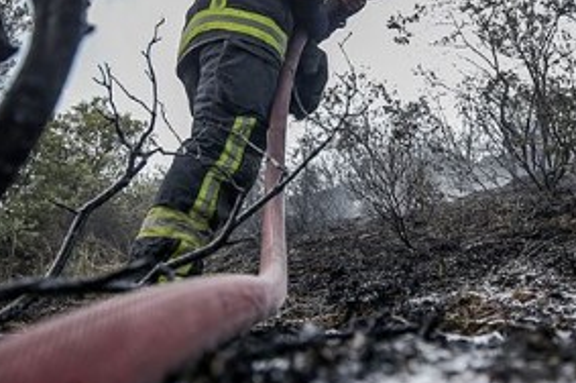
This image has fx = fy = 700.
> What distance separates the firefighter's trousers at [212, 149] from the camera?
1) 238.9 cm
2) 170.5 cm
1
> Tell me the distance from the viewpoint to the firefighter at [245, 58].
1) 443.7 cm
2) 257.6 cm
2
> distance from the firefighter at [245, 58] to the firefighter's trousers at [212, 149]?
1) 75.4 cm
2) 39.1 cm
2
